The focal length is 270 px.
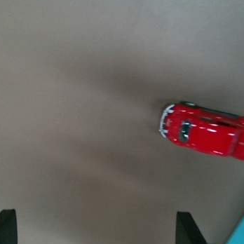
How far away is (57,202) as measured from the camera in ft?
1.224

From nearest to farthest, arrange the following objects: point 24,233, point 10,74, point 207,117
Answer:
point 207,117 → point 10,74 → point 24,233

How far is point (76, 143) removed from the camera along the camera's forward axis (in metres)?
0.340

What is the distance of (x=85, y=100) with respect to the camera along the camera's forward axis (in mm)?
319

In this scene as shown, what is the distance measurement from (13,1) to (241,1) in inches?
9.37

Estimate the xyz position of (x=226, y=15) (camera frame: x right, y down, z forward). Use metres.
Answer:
(0.104, -0.107, 0.271)

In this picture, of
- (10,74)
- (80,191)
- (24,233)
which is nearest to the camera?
(10,74)

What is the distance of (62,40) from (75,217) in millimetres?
237

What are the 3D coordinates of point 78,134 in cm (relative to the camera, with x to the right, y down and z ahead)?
(-5.3, 1.5, 33.5)

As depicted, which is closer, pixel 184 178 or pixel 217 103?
pixel 217 103

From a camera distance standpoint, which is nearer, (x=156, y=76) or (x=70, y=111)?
(x=156, y=76)

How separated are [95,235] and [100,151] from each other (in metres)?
0.131

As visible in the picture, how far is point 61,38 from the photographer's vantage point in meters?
0.299

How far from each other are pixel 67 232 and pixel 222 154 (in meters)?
0.248

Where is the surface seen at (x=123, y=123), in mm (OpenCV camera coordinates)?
(2, 1, 323)

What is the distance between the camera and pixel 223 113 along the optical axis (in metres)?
0.294

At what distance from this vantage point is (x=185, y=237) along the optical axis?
126 mm

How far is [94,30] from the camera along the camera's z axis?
0.957 feet

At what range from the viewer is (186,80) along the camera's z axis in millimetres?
297

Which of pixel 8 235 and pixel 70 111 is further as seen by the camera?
pixel 70 111

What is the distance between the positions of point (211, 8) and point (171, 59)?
6.3 cm

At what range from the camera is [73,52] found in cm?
30.2

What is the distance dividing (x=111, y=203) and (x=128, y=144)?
90 millimetres
